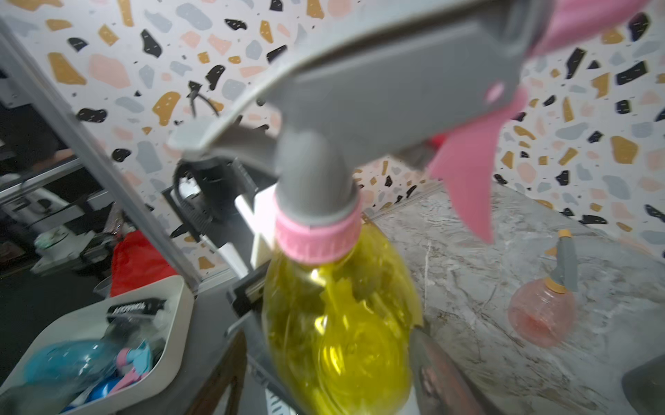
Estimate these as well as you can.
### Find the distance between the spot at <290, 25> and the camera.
Maybe 52.5 cm.

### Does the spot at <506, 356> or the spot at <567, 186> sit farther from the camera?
That would be the spot at <567, 186>.

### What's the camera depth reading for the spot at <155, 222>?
Around 59.3 cm.

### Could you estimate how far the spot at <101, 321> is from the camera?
Depth: 60.6 cm.

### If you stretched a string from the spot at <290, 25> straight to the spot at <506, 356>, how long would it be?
It's about 76.1 cm.

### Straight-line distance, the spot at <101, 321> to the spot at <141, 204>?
Straight line: 32.0 cm.

